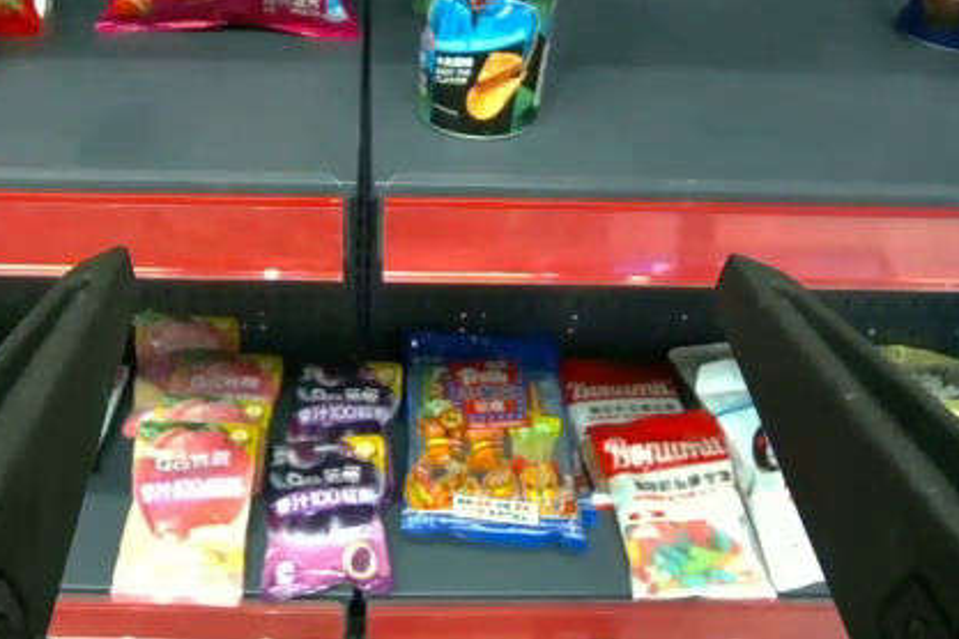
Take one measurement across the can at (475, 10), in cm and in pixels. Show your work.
Physical span ~ 6.1 cm
Endpoints: (425, 10), (553, 12)
Span in the image = sqrt((553 - 425)**2 + (12 - 10)**2) = 128 px
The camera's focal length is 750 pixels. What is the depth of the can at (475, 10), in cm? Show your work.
Depth = focal length * physical span / span in the image = 750 * 6.1 / 128 = 35.7 cm
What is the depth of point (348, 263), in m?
0.355
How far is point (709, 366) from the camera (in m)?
0.745
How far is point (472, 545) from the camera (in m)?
0.656
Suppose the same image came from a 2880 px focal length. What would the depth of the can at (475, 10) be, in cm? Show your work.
Depth = focal length * physical span / span in the image = 2880 * 6.1 / 128 = 137.2 cm
